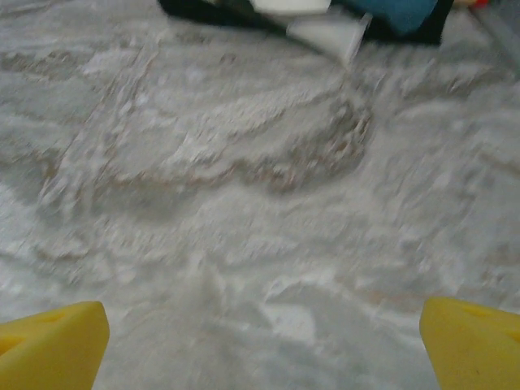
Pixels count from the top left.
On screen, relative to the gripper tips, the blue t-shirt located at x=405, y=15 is higher.
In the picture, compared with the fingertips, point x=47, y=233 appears higher.
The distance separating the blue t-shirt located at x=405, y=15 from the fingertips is 26 cm.
